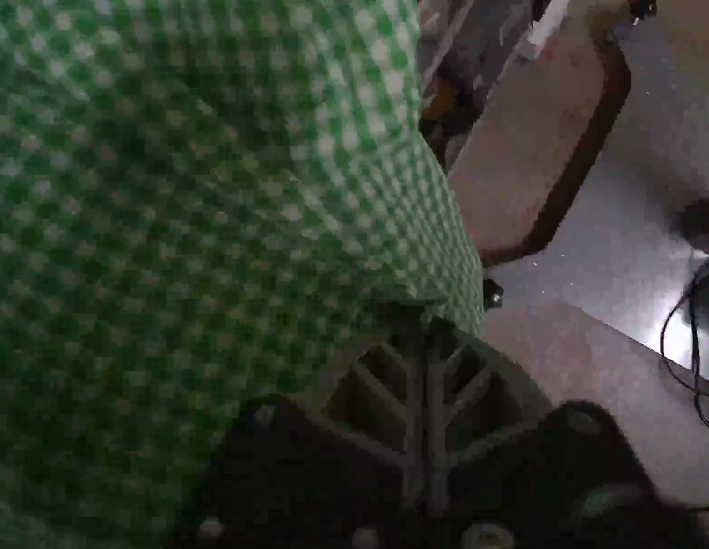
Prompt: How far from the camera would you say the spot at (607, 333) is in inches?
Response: 35.2 inches

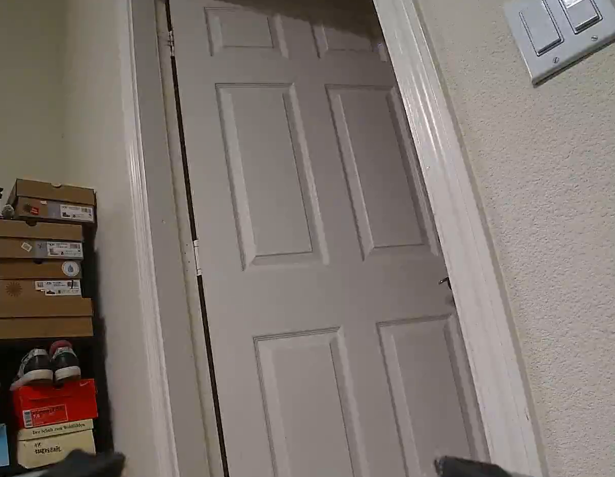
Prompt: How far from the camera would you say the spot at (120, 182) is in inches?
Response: 56.9 inches

